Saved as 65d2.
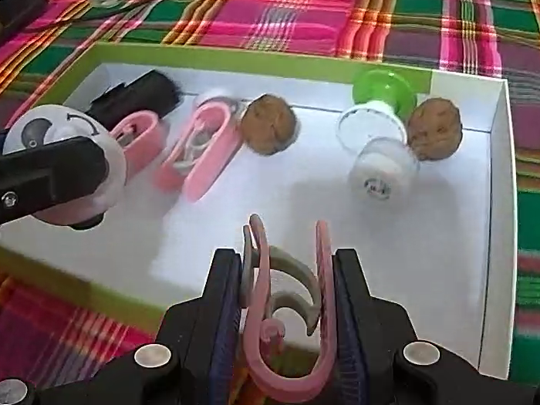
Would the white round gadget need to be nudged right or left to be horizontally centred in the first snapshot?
Right.

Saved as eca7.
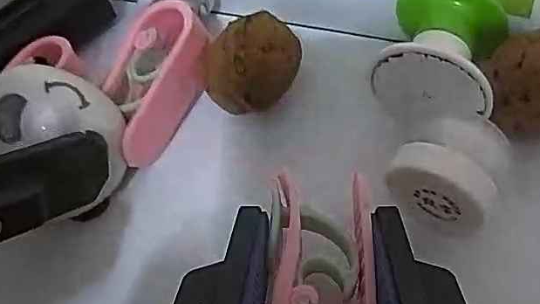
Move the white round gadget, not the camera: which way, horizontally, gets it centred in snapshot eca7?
Right.

